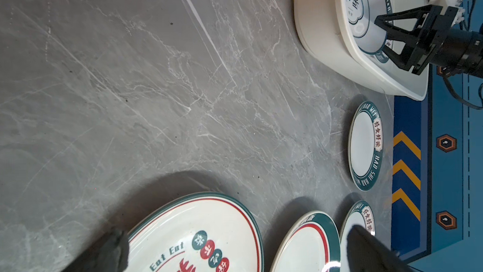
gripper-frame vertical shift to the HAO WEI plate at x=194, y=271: down: 16.2 cm
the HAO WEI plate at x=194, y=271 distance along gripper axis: 8.3 cm
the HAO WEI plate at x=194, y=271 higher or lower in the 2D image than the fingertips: lower
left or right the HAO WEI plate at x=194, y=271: left
